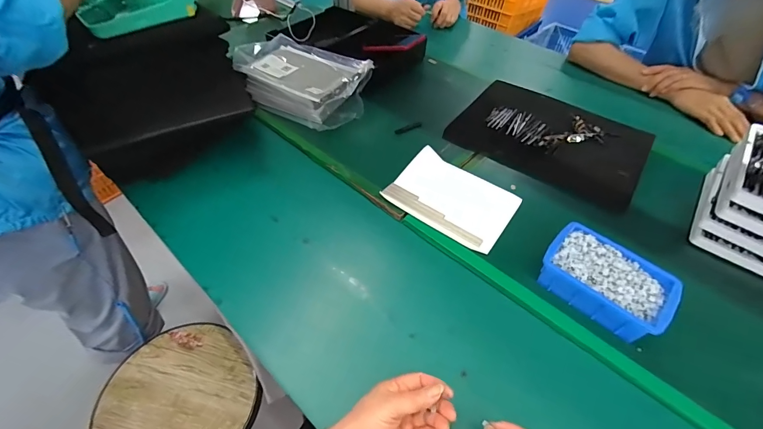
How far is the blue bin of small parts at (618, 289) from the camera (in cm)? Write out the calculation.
Edges: (547, 249), (671, 320)
True size ≈ 19.3 cm
Size in the image = √((671 - 547)² + (320 - 249)²) = 143 px
Focal length ≈ 350 px
Distance from the camera = focal length × true size / size in the image = 350 × 19.3 / 143 = 47.2 cm
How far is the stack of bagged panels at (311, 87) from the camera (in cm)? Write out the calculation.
Edges: (232, 62), (362, 100)
True size ≈ 29.3 cm
Size in the image = √((362 - 232)² + (100 - 62)²) = 135 px
Distance from the camera = focal length × true size / size in the image = 350 × 29.3 / 135 = 76.0 cm
